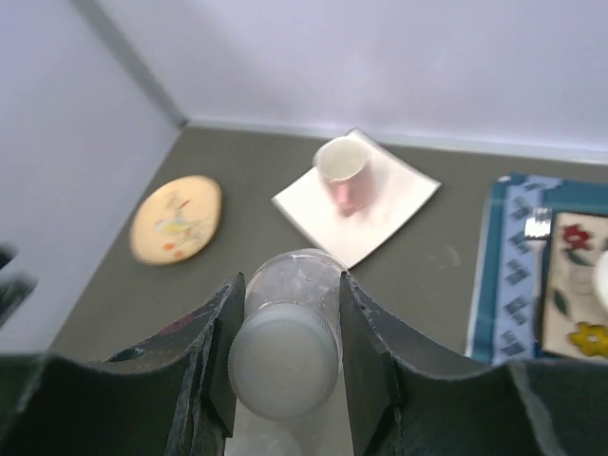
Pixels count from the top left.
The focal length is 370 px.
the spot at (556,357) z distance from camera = 17.8in
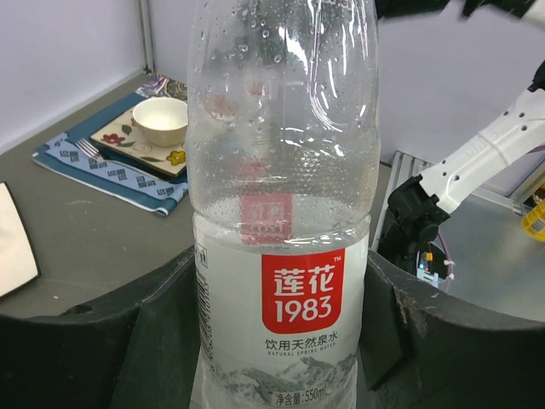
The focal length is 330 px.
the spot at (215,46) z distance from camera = 3.4in
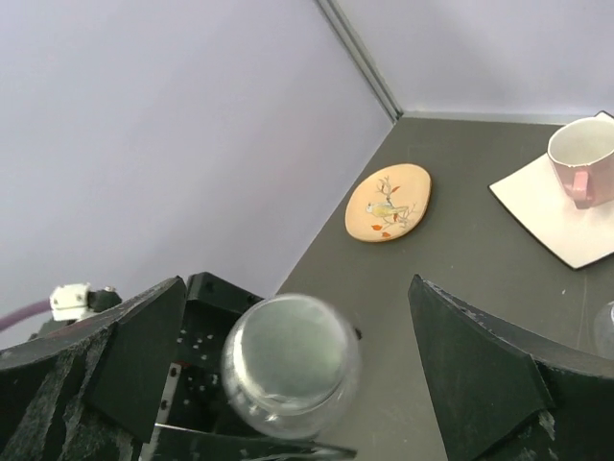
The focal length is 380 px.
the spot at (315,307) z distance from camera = 7.2in
